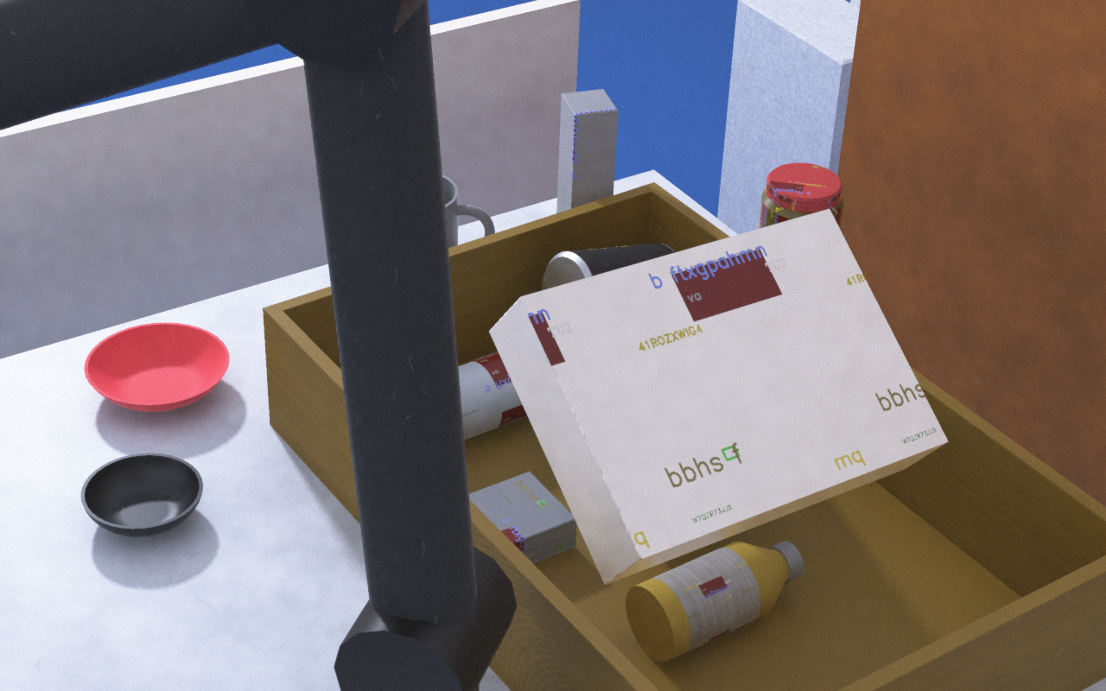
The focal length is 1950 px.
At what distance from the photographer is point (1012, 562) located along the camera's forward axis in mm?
1511

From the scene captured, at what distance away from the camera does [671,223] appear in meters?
1.766

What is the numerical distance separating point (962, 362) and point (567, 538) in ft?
2.478

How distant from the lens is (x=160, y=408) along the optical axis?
1.649 meters

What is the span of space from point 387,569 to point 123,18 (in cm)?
36.8

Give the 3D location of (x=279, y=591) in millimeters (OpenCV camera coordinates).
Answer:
(-209, 188, 1497)

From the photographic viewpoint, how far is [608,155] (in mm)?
1770

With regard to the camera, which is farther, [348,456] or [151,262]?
[151,262]

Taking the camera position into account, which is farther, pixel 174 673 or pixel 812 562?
pixel 812 562

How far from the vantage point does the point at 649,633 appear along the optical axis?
1.437m

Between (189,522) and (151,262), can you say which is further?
(151,262)

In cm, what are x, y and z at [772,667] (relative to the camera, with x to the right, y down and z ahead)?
(16.2, 23.7, 144.2)

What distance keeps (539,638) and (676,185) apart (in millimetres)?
2300

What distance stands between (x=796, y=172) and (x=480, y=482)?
0.413 meters

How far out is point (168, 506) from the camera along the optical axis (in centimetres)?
156.9

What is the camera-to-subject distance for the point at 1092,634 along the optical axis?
140.1 centimetres

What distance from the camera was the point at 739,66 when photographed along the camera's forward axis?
326.0 cm
